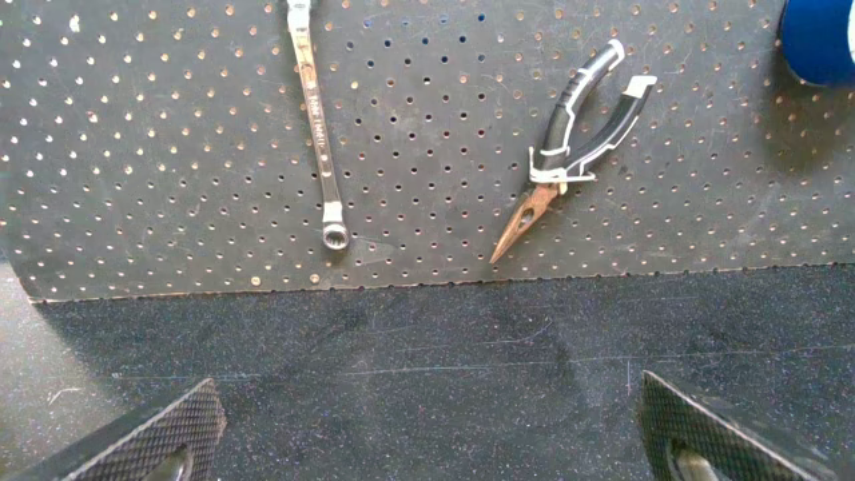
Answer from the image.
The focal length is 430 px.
Shift the hand to face the tape roll: how much over and up or down (centimetres)? Return JSON. Count right and up as positive. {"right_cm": 25.7, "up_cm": 5.1}
Must the jaws be moved left so they line up with the silver wrench? Return JSON. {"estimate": true}
left or right to line up w/ the pegboard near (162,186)? Return JSON. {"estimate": "left"}
